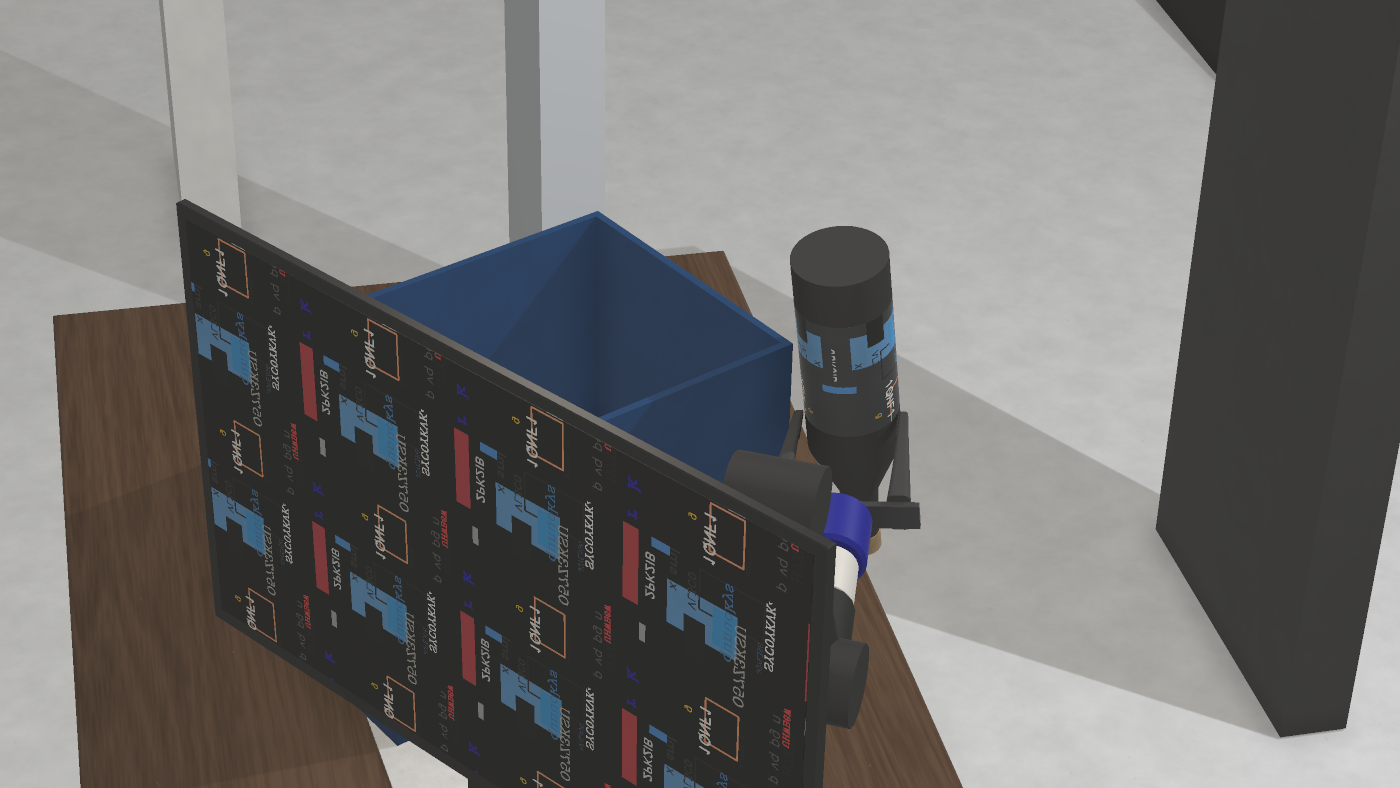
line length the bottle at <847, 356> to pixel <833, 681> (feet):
1.0
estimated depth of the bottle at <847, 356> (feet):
7.1
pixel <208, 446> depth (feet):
6.5
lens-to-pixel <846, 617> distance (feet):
6.7
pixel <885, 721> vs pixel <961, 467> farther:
pixel <961, 467>
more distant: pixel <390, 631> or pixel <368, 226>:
pixel <368, 226>
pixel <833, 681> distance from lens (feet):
6.5
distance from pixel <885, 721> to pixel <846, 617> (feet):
0.6
